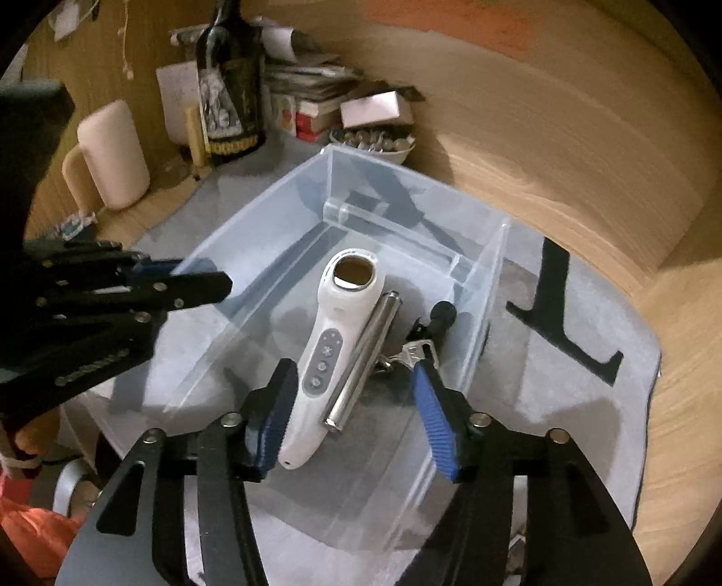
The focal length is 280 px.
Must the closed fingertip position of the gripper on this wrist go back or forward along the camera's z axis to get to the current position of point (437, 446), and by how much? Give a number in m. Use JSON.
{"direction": "back", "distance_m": 0.048}

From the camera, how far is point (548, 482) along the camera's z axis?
4.8cm

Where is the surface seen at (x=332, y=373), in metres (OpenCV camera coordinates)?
(-0.013, 0.045, 0.161)

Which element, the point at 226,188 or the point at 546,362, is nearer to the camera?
the point at 546,362

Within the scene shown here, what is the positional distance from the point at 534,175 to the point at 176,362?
44.1cm

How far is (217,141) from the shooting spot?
257mm

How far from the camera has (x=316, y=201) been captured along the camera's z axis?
240 mm

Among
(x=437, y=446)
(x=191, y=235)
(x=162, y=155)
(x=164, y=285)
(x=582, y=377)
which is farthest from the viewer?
(x=162, y=155)

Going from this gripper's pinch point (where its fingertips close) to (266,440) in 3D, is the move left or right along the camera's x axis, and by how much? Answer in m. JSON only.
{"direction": "left", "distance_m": 0.026}

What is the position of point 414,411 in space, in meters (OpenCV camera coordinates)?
(0.041, 0.076, 0.173)

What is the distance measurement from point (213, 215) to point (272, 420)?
25.8 centimetres

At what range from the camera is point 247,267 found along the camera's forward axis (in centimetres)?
20.0

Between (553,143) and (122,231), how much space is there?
1.826 feet

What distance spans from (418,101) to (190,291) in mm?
357

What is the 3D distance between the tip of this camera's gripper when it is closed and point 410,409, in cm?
6.9

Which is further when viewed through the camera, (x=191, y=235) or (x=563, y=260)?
(x=563, y=260)

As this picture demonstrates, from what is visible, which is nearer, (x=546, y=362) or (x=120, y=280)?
(x=120, y=280)

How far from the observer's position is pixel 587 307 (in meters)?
0.234

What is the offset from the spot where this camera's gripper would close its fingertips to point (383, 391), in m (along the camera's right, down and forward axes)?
(0.019, 0.027, 0.051)

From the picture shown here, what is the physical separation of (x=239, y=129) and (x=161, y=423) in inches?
11.75

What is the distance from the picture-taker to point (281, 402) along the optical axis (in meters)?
0.090

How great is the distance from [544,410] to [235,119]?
41.2cm

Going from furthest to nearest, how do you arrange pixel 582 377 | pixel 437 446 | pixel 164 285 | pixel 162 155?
pixel 162 155
pixel 582 377
pixel 164 285
pixel 437 446

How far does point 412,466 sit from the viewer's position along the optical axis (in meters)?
0.152

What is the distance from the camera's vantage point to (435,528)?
12.5 centimetres

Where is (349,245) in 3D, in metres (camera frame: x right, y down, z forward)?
(-0.004, -0.048, 0.252)

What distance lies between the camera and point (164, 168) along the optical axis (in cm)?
34.1
